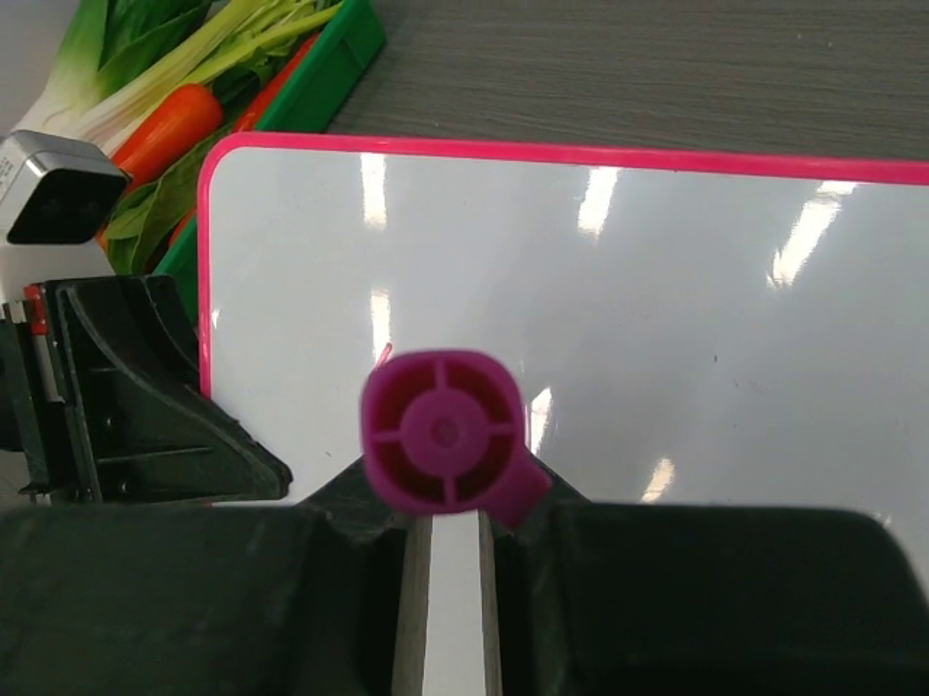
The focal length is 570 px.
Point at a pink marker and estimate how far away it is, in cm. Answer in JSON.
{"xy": [443, 427], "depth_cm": 6.2}
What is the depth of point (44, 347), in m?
0.23
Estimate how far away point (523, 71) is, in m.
0.47
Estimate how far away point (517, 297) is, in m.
0.19
